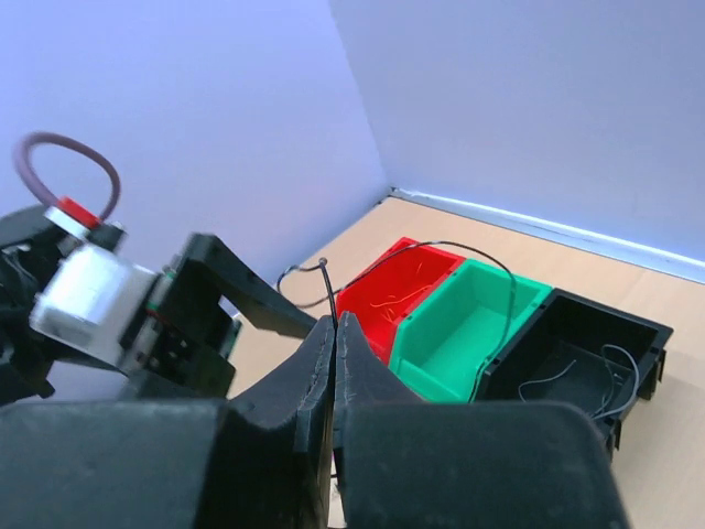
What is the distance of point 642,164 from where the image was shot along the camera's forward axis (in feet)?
1.755

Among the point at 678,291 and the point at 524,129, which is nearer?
the point at 678,291

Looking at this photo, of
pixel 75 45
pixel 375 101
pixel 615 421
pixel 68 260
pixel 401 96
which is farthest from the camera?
pixel 375 101

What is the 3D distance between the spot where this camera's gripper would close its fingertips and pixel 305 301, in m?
0.604

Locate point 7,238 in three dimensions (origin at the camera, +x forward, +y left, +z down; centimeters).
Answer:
(23.5, 19.0, -1.6)

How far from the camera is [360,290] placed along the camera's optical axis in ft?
2.023

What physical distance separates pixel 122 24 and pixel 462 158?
1.835 ft

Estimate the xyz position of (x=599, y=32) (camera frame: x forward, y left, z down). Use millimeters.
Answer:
(479, -273, -262)

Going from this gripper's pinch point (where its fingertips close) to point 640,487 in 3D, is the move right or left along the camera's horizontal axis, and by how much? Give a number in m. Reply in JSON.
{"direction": "right", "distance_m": 0.260}

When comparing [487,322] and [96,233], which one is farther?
[487,322]

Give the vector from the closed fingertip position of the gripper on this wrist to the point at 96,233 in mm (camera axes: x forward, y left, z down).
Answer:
(74, 128, -37)

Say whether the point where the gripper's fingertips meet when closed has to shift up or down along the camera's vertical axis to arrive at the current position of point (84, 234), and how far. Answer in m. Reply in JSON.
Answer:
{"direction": "up", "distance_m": 0.036}

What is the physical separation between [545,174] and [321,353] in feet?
2.118

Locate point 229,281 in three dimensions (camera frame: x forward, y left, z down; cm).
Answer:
(28.9, 8.3, 0.9)

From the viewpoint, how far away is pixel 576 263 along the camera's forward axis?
612 mm

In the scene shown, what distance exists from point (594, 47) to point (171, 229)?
0.655 m

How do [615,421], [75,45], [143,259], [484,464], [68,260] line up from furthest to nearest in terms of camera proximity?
1. [143,259]
2. [75,45]
3. [615,421]
4. [68,260]
5. [484,464]

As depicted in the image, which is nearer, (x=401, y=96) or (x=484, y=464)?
(x=484, y=464)

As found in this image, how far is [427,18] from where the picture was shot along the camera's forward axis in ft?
2.083

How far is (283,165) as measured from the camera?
2.673 ft

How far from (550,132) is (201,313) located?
53.9cm

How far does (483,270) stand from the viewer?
551 mm

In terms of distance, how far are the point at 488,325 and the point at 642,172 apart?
272 millimetres

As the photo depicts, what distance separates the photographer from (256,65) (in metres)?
0.729

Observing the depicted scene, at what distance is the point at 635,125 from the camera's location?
0.513 metres

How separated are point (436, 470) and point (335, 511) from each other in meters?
0.048

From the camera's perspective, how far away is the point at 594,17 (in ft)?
1.550
